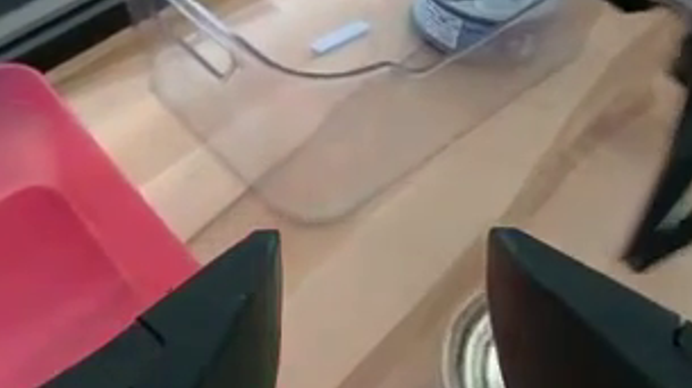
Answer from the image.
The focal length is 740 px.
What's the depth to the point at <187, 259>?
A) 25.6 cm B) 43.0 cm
A)
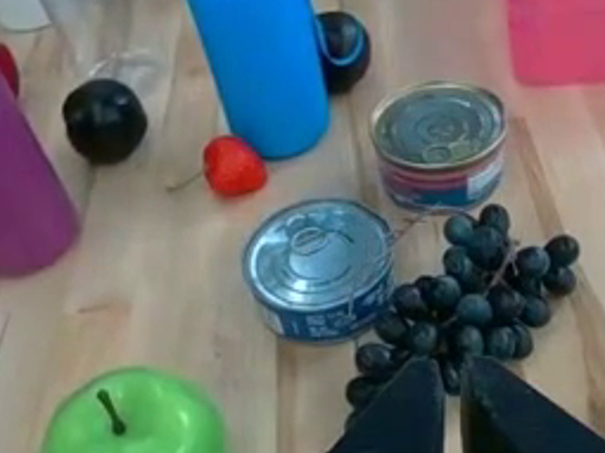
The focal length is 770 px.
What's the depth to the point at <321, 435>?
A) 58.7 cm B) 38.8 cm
B)
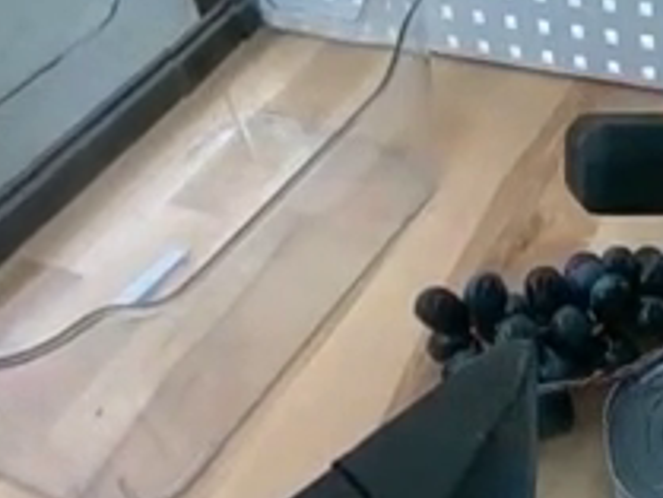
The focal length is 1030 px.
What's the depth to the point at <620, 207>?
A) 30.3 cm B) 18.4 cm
A)
